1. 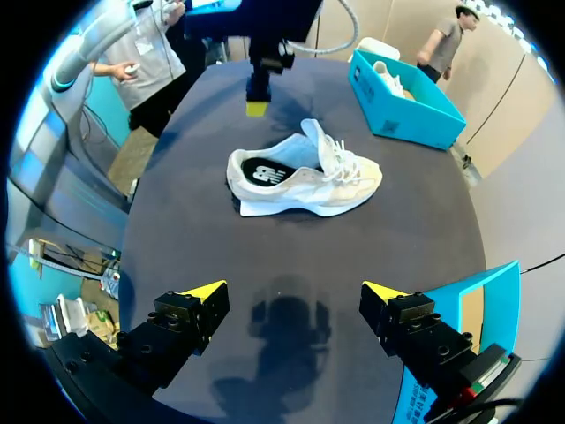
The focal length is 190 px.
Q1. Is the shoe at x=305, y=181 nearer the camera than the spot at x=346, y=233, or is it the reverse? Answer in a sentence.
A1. Comparing the shoe at x=305, y=181 and the spot at x=346, y=233, the smaller distance from the camera belongs to the shoe at x=305, y=181.

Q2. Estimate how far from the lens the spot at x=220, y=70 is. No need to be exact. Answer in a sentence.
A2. From the lens, the spot at x=220, y=70 is about 607 millimeters away.

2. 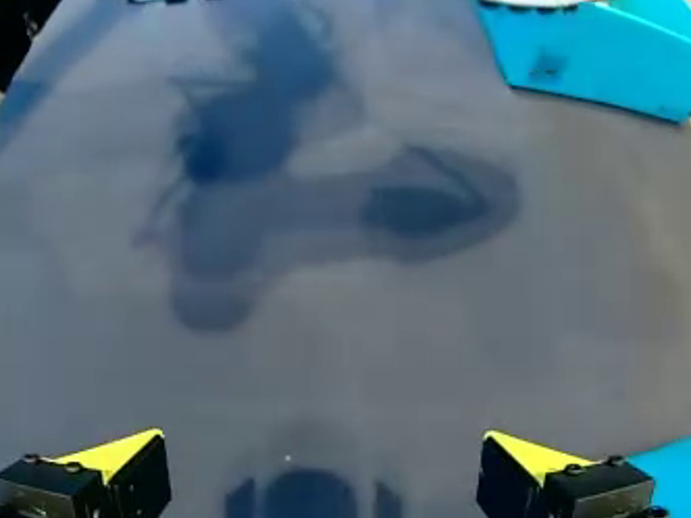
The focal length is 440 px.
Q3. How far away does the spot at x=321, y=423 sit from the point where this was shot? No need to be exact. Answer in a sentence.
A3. From the lens, the spot at x=321, y=423 is about 301 millimeters away.

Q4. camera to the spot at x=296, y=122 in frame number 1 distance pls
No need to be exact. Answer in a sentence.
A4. The camera's distance to the spot at x=296, y=122 in frame number 1 comes out to 446 millimeters.

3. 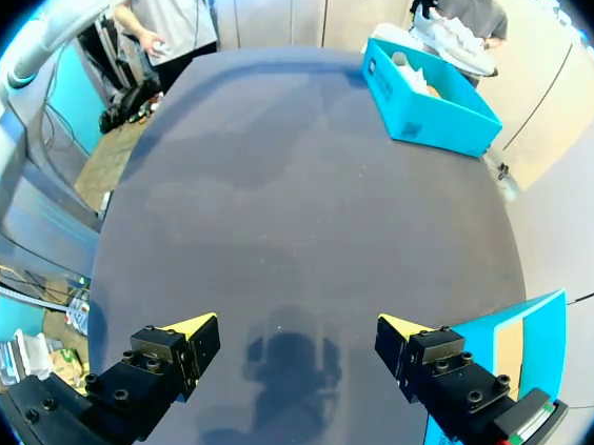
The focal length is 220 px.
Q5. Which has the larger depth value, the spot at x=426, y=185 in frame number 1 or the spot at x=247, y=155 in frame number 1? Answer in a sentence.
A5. Between the spot at x=426, y=185 in frame number 1 and the spot at x=247, y=155 in frame number 1, the greater distance from the camera belongs to the spot at x=426, y=185 in frame number 1.

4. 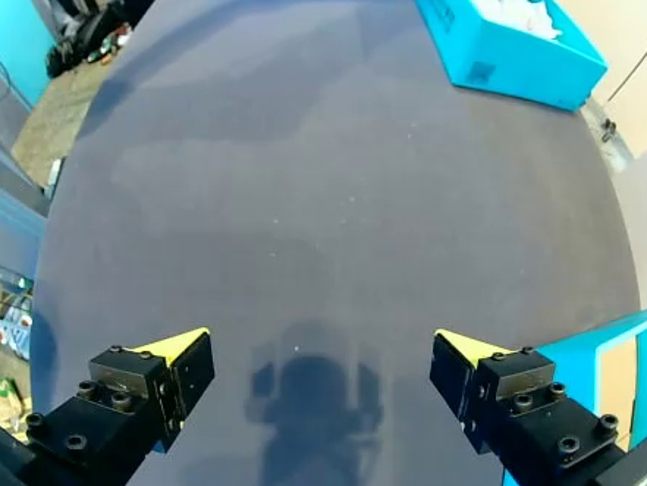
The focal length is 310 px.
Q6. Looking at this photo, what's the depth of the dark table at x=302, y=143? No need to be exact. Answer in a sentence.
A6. In this image, the depth of the dark table at x=302, y=143 is roughly 380 millimeters.

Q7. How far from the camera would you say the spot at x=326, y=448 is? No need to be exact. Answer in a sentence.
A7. In camera coordinates, the spot at x=326, y=448 has a depth of 271 millimeters.

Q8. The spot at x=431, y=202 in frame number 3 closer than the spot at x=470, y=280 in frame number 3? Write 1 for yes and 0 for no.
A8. 0

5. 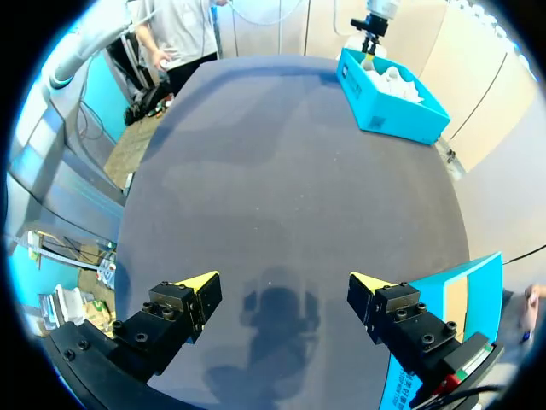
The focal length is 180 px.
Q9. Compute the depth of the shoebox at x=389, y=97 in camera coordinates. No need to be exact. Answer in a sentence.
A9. In camera coordinates, the shoebox at x=389, y=97 has a depth of 319 millimeters.

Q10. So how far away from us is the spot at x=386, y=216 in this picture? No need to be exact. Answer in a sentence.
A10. The picture puts the spot at x=386, y=216 at a depth of 347 millimeters.

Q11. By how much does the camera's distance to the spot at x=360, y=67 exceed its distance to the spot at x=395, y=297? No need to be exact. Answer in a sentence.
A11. The spot at x=360, y=67 sits deeper in the scene than the spot at x=395, y=297, by 298 millimeters.

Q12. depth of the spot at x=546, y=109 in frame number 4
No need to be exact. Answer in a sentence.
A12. From the lens, the spot at x=546, y=109 in frame number 4 is about 425 millimeters away.

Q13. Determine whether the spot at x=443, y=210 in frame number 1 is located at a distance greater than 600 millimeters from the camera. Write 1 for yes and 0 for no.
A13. 0

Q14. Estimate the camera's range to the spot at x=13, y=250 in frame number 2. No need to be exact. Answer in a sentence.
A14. The spot at x=13, y=250 in frame number 2 appears at a camera distance of 338 millimeters.

